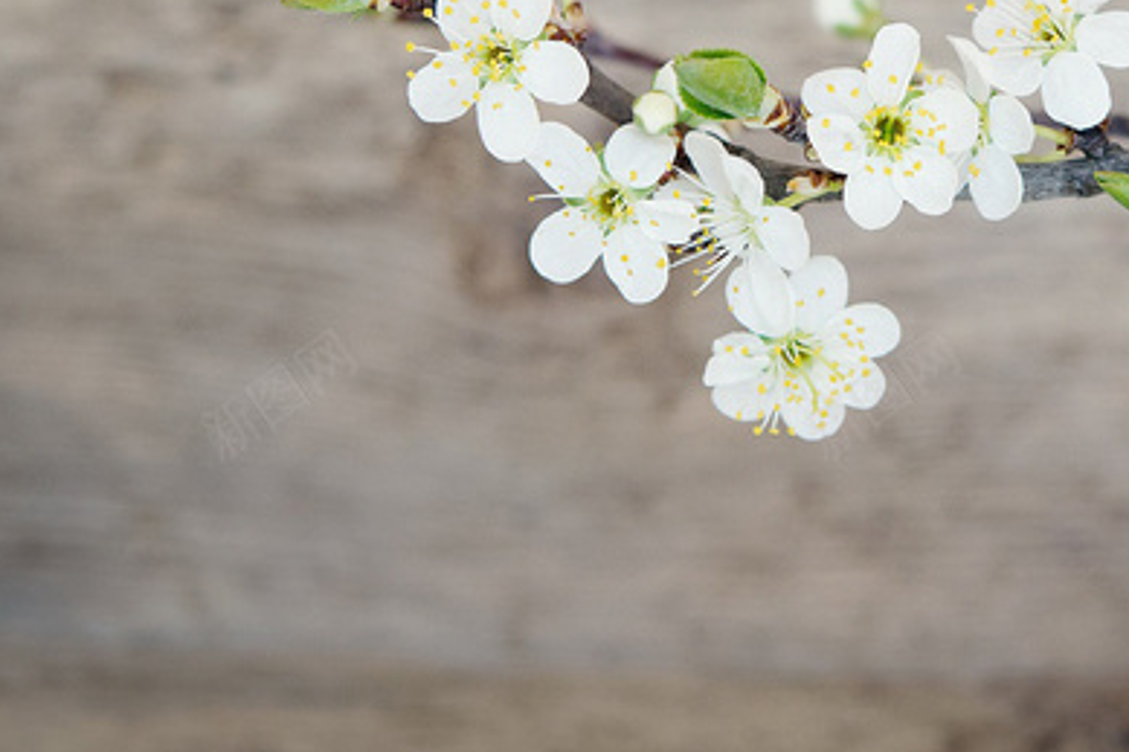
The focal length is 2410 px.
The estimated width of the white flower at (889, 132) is 24 mm.
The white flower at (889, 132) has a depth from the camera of 306 mm.
